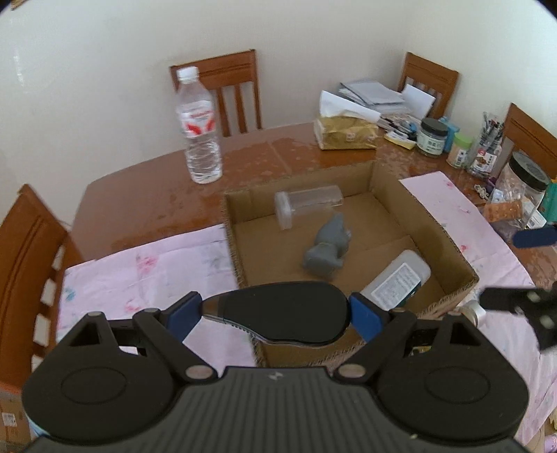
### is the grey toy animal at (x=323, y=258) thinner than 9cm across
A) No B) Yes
B

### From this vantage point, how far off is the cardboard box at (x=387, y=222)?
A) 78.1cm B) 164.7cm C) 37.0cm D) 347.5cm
C

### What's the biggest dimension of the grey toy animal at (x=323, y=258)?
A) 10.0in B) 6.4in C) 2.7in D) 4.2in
C

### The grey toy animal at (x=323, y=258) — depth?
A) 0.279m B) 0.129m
A

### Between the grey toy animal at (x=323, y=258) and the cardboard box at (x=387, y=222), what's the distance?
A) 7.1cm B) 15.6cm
B

